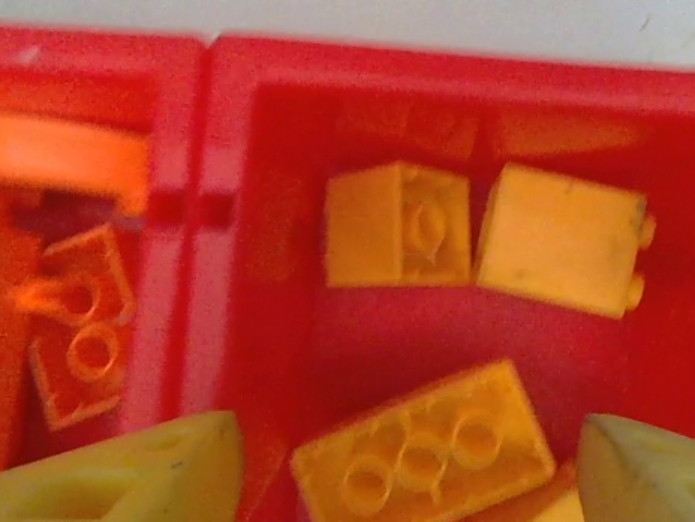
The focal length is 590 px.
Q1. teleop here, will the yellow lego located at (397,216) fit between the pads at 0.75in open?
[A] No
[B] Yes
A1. A

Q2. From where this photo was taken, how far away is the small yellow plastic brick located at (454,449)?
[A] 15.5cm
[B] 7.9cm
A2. A

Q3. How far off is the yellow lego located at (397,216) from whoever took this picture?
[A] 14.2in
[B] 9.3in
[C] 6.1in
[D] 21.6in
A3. C

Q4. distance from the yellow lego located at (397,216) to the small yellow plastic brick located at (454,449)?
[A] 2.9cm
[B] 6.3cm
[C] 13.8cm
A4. B

